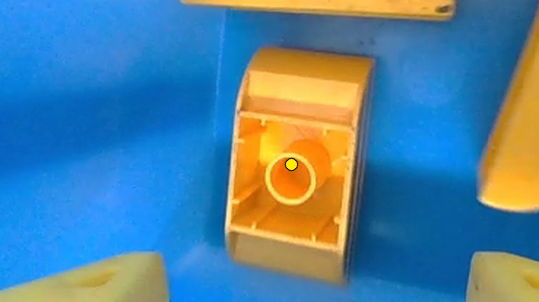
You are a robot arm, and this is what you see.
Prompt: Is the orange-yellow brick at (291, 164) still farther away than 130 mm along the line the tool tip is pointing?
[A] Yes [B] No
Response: B

